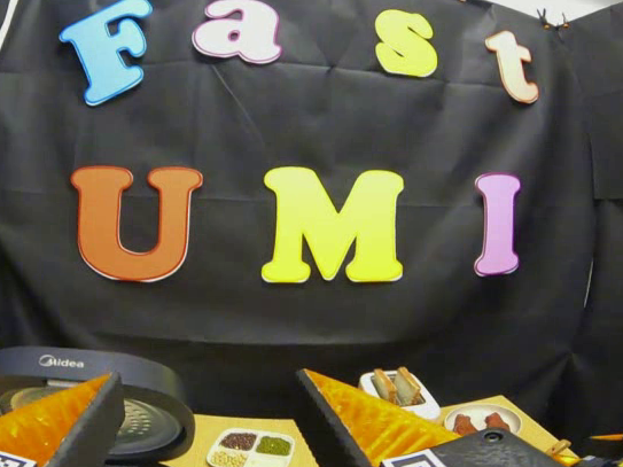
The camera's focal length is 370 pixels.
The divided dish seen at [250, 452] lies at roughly 55.2 cm from the camera.
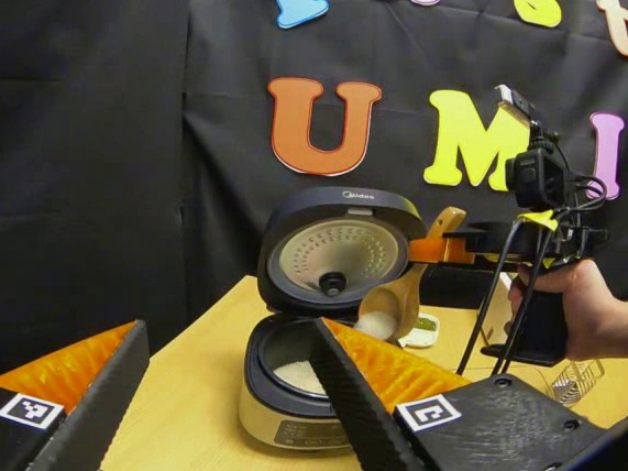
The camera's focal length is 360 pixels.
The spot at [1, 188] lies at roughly 46.9 cm from the camera.
